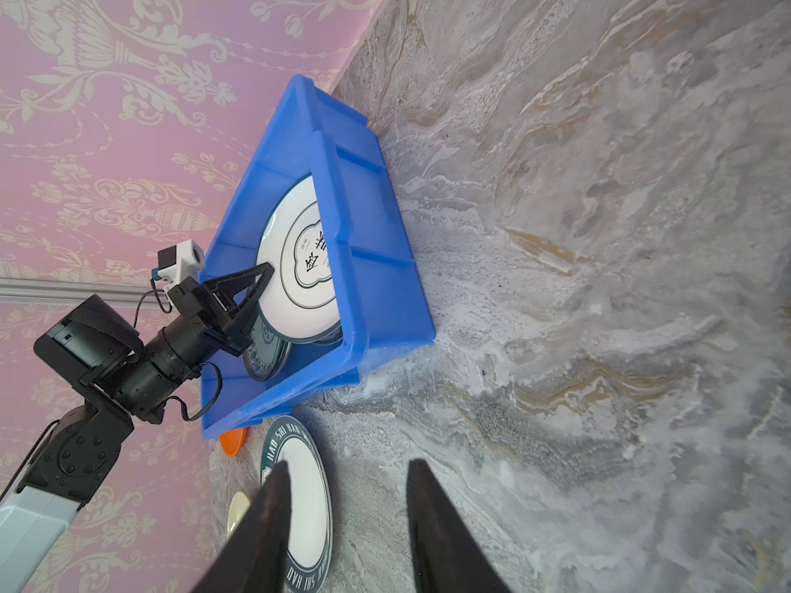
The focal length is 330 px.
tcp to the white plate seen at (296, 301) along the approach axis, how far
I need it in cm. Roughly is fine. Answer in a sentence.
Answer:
For the fingertips to be even with the white plate seen at (296, 301), the arm must advance 26cm.
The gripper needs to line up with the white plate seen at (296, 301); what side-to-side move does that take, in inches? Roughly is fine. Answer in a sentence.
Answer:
The left/right displacement of the white plate seen at (296, 301) relative to the tool tip is 2in left.
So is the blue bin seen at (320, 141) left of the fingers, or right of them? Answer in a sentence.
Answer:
Aligning the TCP with the blue bin seen at (320, 141) requires a shift to the left.
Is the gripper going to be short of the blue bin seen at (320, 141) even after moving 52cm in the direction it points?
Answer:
No
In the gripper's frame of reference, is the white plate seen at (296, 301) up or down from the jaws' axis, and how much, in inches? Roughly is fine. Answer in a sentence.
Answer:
For the arm to point straight at the white plate seen at (296, 301), its up/down shift in the gripper's own frame is 4in down.
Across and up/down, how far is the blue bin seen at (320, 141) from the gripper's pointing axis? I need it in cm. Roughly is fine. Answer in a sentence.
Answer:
The sideways and vertical offset from the gripper's axis to the blue bin seen at (320, 141) is 2cm left and 7cm up.
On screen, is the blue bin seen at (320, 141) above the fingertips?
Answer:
Yes.
